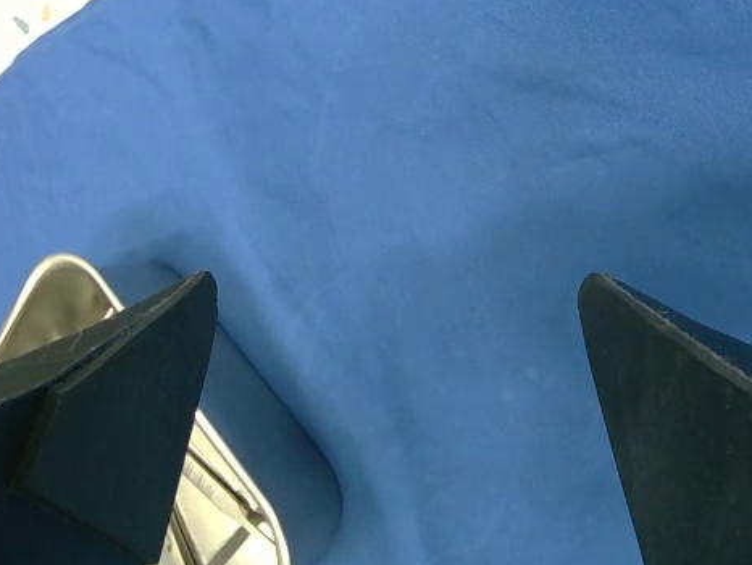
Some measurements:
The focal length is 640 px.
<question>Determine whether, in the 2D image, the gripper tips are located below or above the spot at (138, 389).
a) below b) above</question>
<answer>b</answer>
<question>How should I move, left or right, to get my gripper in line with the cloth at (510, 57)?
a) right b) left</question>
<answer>a</answer>
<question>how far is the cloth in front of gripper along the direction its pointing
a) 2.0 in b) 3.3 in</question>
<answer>b</answer>
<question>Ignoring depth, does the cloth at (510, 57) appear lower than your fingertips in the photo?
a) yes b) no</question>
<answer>b</answer>
